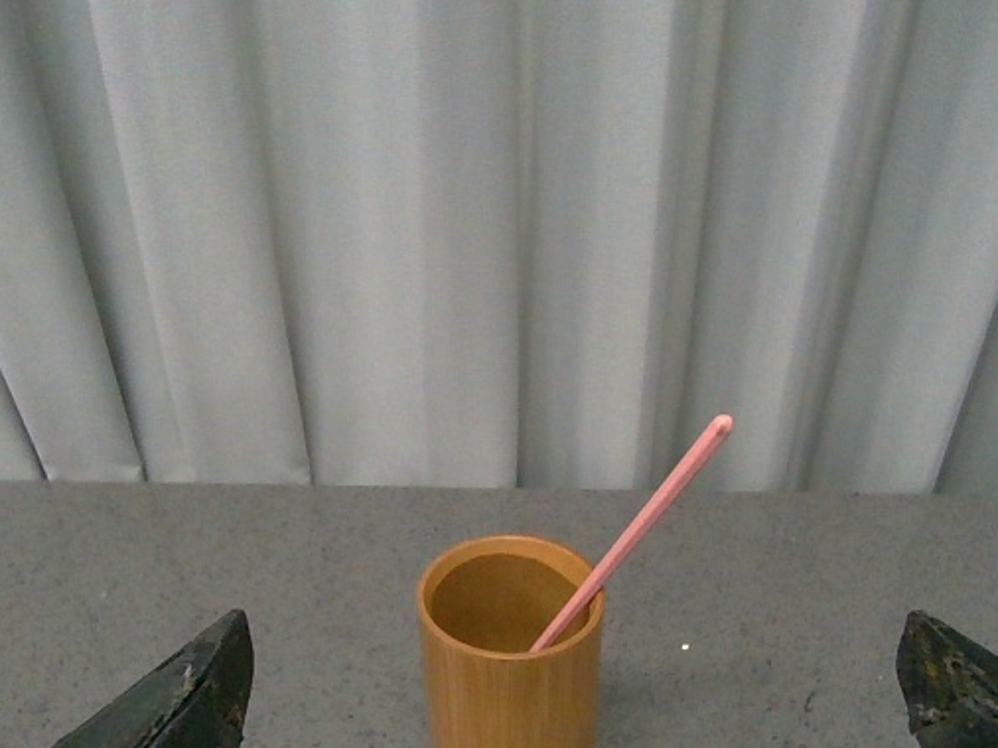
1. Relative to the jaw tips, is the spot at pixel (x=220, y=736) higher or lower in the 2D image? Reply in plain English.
The spot at pixel (x=220, y=736) is lower in the 2D image.
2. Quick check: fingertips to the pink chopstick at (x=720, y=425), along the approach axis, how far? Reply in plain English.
For the fingertips to be even with the pink chopstick at (x=720, y=425), the arm must advance 19.0 cm.
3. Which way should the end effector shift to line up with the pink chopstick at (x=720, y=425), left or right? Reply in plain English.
Horizontally, the pink chopstick at (x=720, y=425) is offset from the gripper to the right.
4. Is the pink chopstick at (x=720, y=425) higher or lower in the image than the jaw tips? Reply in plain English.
In the image, the pink chopstick at (x=720, y=425) appears higher than the jaw tips.
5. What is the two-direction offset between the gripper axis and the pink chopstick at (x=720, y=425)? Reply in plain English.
The in-plane displacement from the gripper axis to the pink chopstick at (x=720, y=425) amounts to 7.7 cm right and 7.0 cm down.
